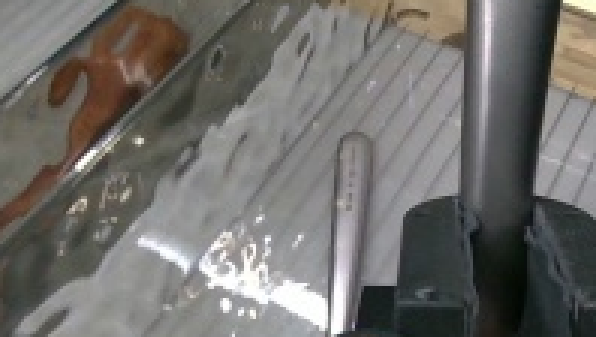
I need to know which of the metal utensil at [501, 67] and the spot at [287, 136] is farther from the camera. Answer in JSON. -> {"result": "spot at [287, 136]"}
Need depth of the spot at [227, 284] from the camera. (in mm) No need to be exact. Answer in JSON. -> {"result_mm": 236}
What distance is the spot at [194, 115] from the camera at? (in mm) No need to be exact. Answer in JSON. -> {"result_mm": 213}
